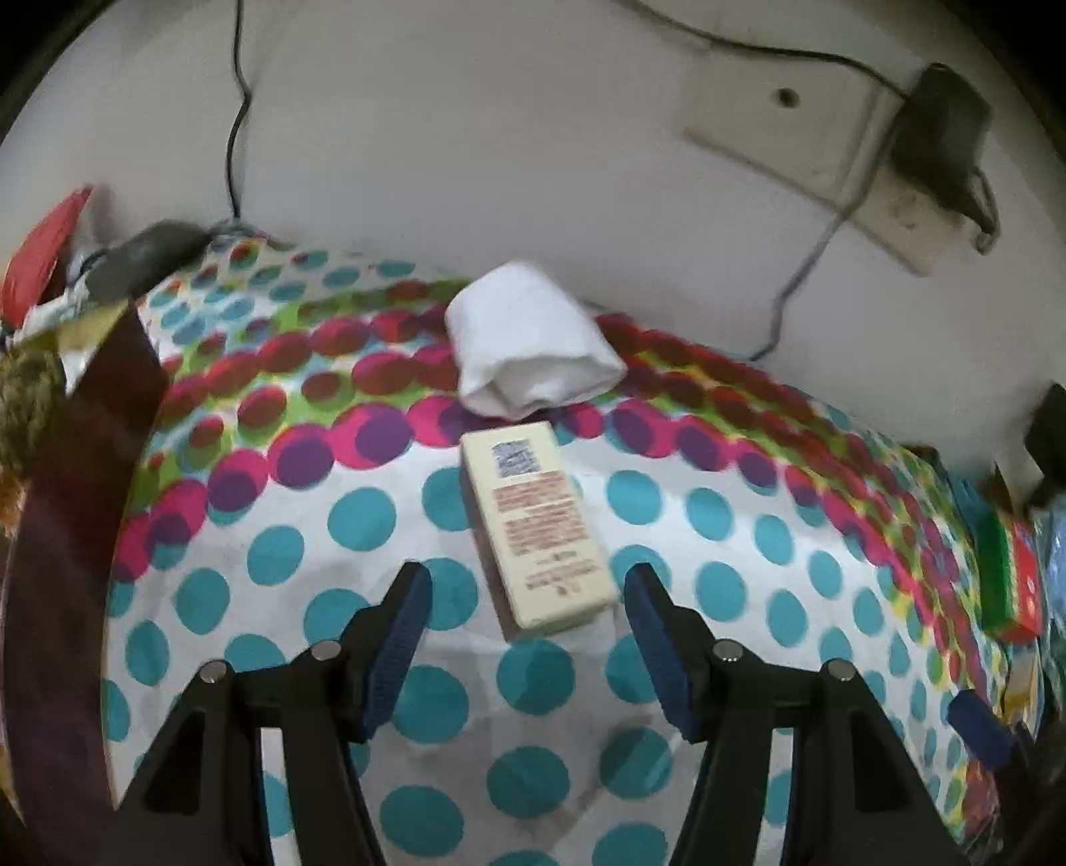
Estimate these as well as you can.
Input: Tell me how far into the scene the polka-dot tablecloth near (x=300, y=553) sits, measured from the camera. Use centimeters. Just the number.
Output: 12.2
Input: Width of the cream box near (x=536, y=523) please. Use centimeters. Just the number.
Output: 2.9
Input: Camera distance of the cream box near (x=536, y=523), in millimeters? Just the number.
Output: 111
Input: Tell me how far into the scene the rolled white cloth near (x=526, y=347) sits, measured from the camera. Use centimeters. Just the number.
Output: 14.1
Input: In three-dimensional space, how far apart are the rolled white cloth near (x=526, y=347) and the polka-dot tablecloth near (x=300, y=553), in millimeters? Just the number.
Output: 107
